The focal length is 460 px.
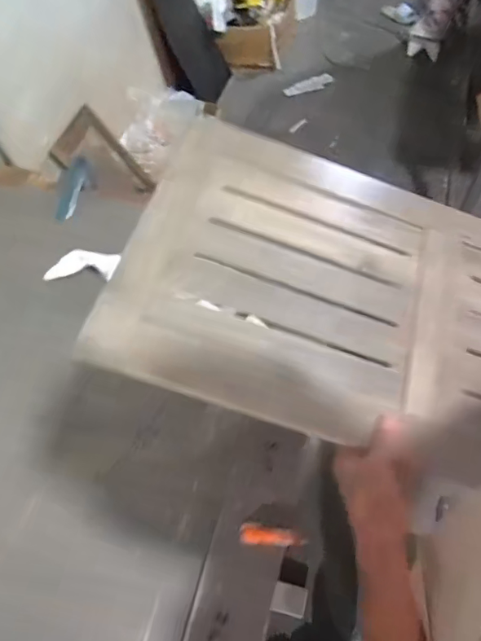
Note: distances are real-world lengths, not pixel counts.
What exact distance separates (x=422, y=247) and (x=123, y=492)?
54.2 cm

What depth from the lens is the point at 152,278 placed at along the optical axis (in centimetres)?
52.8

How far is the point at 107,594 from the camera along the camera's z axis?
1.923 feet

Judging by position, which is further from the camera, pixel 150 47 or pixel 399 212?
pixel 150 47

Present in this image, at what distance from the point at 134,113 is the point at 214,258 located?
1776 millimetres

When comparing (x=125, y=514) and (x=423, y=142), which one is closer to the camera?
(x=125, y=514)

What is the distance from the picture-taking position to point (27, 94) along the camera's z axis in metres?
1.66

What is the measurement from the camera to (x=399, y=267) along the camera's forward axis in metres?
0.60

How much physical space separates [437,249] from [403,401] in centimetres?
23.7

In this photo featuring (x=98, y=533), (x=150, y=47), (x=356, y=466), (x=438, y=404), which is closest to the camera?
(x=356, y=466)

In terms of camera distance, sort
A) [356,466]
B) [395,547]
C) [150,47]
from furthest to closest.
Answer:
[150,47] > [356,466] > [395,547]

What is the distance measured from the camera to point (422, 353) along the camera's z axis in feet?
1.78

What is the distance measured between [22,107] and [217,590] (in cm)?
165.9

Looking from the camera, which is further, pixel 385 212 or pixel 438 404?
pixel 385 212

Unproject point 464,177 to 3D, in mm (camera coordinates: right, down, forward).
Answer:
(1010, -633, 2046)

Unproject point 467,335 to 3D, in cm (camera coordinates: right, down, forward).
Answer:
(28.9, 2.2, 56.3)

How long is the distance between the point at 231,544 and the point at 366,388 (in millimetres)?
286

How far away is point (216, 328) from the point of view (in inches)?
20.07

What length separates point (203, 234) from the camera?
56.8 centimetres

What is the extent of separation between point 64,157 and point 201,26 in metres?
1.25

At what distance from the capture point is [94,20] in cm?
186.2

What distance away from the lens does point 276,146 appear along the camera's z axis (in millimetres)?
654

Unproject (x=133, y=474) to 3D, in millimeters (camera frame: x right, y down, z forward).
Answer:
(-154, 229, 671)
